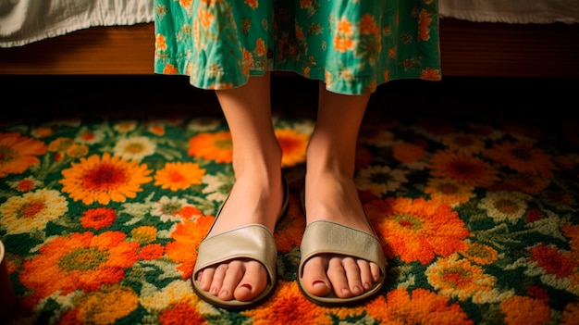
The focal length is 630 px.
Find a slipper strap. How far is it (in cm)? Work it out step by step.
Pixel: (340, 243)
Opposite edges: (303, 237), (382, 251)
Apparent span = sqrt((382 - 303)^2 + (251 - 237)^2) = 80 px
Actual span ≈ 9.5 cm
Depth = focal length * actual span / apparent span = 630 * 9.5 / 80 = 74.8 cm
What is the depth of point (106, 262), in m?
0.764
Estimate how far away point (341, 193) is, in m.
0.814
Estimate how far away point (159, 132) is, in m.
1.057
